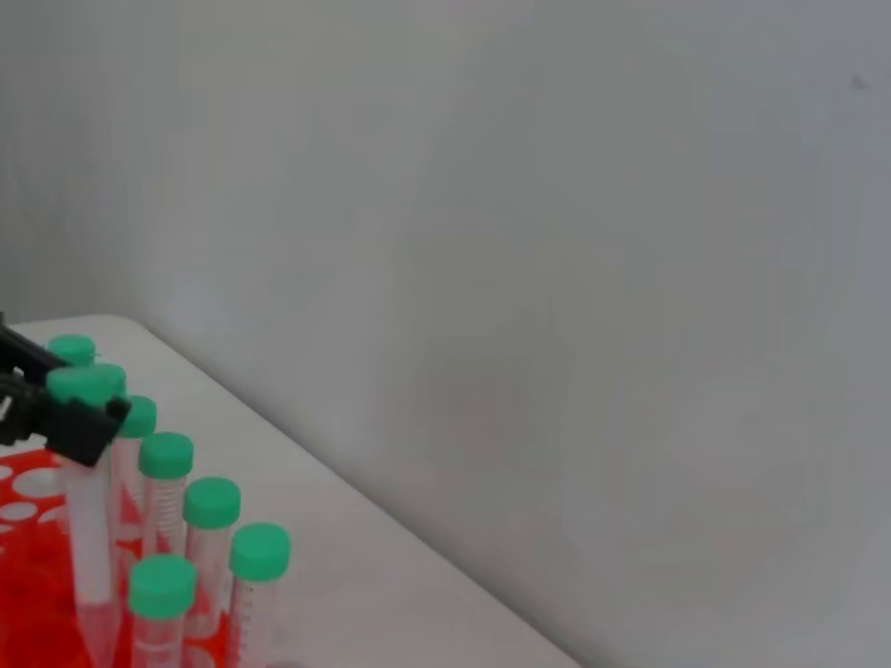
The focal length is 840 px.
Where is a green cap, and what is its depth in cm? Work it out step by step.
Pixel: (261, 546)
Edge pixels: (260, 523), (260, 581)
Size in the image = 581 - 523 = 58 px
Real size ~ 2.0 cm
Distance from the camera = focal length * real size / size in the image = 840 * 2.0 / 58 = 29.0 cm
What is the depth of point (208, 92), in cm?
57.3
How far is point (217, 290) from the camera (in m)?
0.61
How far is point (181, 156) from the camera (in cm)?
60.7
